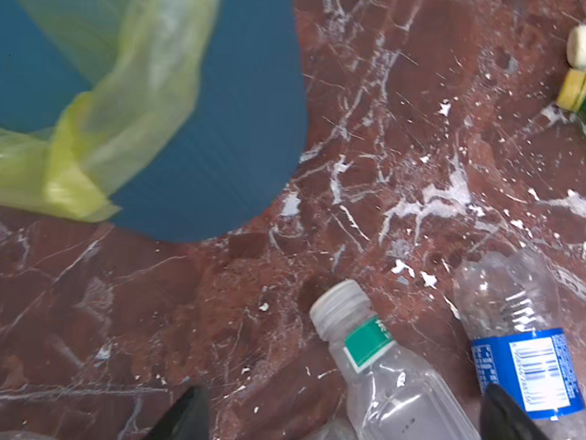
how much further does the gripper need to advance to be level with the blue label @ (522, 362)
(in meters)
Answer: The blue label @ (522, 362): 0.10 m.
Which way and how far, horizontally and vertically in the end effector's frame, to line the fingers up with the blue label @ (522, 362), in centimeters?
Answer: Aligning the claw with the blue label @ (522, 362) in the end effector's frame takes 10 cm right and 10 cm down.
